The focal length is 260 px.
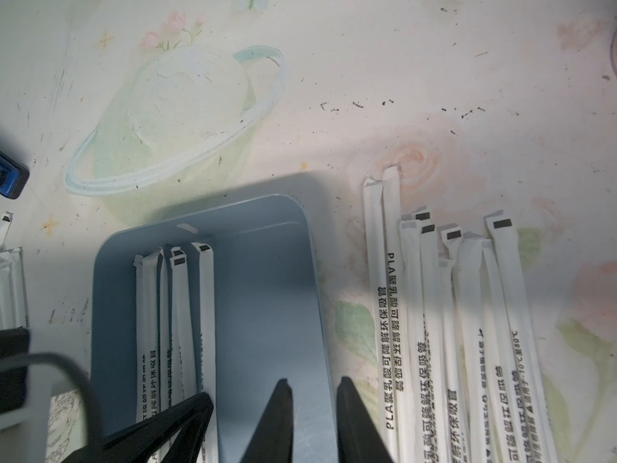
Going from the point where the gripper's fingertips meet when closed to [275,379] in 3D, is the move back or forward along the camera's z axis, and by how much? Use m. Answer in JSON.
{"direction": "forward", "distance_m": 0.109}

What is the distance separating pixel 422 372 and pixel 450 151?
0.509 ft

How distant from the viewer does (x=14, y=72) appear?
366 millimetres

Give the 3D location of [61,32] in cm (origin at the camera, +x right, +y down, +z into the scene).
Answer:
(-33.9, -25.5, 35.8)

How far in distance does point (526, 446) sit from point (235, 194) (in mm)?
274

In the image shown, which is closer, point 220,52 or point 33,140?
point 220,52

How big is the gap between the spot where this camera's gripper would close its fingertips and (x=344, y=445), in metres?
0.028

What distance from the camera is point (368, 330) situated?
0.196m

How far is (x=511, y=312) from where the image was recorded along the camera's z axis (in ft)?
0.578

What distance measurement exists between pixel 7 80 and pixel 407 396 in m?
0.609

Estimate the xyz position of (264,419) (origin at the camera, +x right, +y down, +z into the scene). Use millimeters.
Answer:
(-12, 49, 72)

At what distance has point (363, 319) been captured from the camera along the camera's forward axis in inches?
7.80

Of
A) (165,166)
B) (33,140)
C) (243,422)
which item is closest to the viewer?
(243,422)

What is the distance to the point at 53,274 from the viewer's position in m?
0.280

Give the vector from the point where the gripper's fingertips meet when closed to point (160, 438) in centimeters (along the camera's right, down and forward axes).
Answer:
(-7.7, 4.8, 3.9)

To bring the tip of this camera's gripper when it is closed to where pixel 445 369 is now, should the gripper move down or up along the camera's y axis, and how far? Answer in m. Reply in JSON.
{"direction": "down", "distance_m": 0.034}

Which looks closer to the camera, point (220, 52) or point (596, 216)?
point (596, 216)

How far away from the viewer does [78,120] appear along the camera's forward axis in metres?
0.316

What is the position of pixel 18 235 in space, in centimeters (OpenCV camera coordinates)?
(-34.5, 0.4, 30.4)

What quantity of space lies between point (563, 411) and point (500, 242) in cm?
10.3

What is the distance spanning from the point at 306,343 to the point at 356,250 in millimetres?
79

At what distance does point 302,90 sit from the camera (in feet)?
0.824

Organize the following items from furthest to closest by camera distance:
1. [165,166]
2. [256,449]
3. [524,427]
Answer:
[165,166] → [524,427] → [256,449]

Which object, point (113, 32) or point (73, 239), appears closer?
point (73, 239)

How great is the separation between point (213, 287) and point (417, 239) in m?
0.174

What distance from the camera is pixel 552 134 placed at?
19.6 centimetres

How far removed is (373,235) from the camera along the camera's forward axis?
20.4 centimetres
